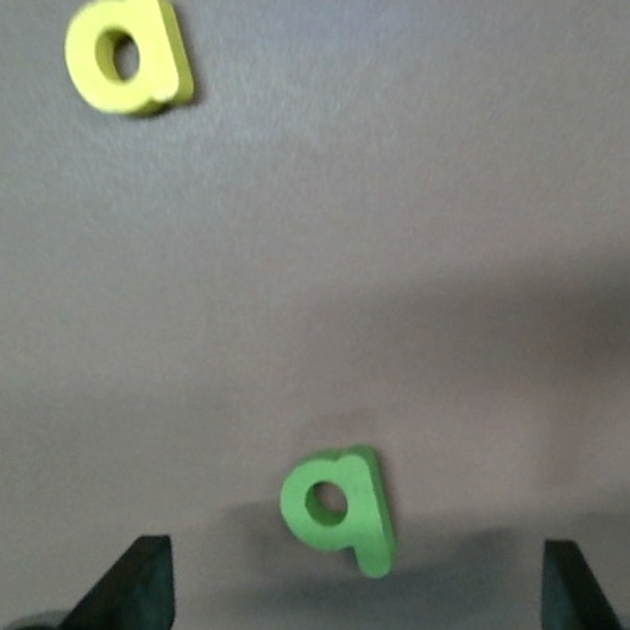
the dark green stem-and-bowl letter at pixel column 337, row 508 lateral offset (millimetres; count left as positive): 7
